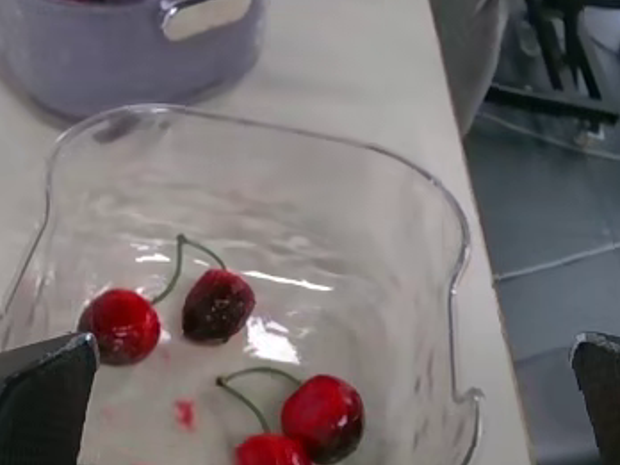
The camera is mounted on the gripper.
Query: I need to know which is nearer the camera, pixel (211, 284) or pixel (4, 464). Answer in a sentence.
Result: Checking pixel (211, 284) against pixel (4, 464), the one with less depth is pixel (4, 464).
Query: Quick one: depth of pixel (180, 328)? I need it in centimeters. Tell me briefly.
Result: Pixel (180, 328) has a depth from the camera of 28.5 cm.
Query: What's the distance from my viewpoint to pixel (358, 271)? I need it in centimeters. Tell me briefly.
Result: The distance from the camera to pixel (358, 271) is 33.1 cm.
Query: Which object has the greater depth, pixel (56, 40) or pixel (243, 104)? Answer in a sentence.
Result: Between pixel (56, 40) and pixel (243, 104), the object deeper in the scene is pixel (243, 104).
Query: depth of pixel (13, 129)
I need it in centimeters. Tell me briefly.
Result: By my estimate, pixel (13, 129) is 34.8 cm from the camera.
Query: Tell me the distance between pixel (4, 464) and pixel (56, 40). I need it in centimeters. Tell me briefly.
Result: Straight-line distance, pixel (4, 464) to pixel (56, 40): 28.6 cm.
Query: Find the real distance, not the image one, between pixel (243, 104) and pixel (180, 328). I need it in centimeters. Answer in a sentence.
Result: The actual distance between pixel (243, 104) and pixel (180, 328) is close to 16.2 cm.
